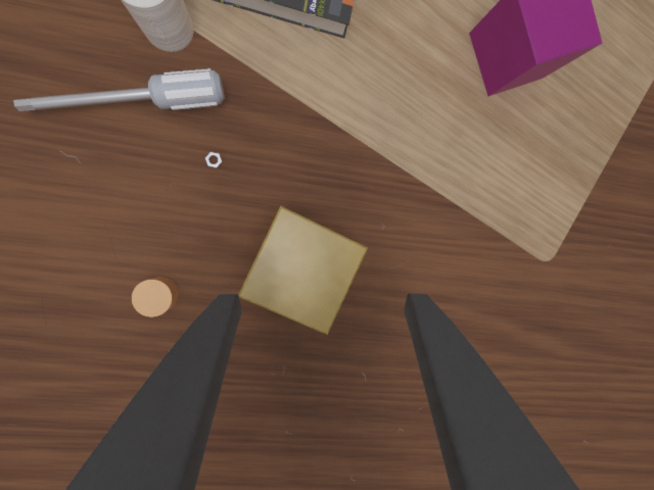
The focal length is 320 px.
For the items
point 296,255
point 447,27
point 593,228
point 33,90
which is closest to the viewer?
point 296,255

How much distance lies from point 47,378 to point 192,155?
0.184 meters

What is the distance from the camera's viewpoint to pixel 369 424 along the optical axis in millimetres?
253

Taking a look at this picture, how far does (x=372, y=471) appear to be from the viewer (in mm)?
255

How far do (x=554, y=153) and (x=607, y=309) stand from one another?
14.6cm

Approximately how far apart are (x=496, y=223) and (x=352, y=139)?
13.7cm

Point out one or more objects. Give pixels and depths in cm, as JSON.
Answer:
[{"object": "cylinder", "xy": [162, 22], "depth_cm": 19.2}, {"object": "nut", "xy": [214, 155], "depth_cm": 22.5}, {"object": "cube", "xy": [302, 271], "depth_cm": 18.3}, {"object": "screwdriver", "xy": [159, 90], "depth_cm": 20.2}, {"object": "cap", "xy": [154, 296], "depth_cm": 21.3}]

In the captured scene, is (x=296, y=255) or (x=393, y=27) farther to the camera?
(x=393, y=27)

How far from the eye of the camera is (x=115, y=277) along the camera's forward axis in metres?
0.222

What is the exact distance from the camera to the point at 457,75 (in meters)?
0.251

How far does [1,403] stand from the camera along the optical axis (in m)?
0.215

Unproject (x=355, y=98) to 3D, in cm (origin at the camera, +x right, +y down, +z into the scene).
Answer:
(2.1, -11.1, 24.0)

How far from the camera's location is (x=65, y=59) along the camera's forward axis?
0.696 ft

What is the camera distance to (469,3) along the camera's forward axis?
9.83 inches

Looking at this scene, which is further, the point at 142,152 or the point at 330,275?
the point at 142,152

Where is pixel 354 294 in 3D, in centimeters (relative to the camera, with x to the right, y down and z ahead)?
(2.1, 3.9, 24.7)

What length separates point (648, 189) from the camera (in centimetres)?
28.0

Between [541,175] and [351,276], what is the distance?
0.197 m
